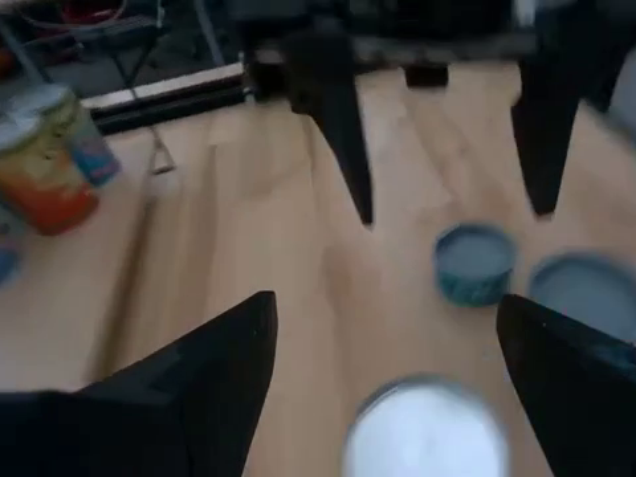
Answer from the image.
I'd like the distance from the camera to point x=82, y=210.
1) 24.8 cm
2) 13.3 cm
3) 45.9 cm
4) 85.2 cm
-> 3
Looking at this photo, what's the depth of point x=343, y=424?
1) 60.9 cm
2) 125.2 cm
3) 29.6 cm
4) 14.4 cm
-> 3
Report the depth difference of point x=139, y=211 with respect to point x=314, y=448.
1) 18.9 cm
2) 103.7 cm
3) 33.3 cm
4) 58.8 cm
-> 1
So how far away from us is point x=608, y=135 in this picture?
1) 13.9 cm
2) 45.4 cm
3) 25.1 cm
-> 2
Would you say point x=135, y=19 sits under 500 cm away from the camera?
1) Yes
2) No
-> 1
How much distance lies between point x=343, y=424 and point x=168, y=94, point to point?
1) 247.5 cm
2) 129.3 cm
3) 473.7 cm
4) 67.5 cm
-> 4
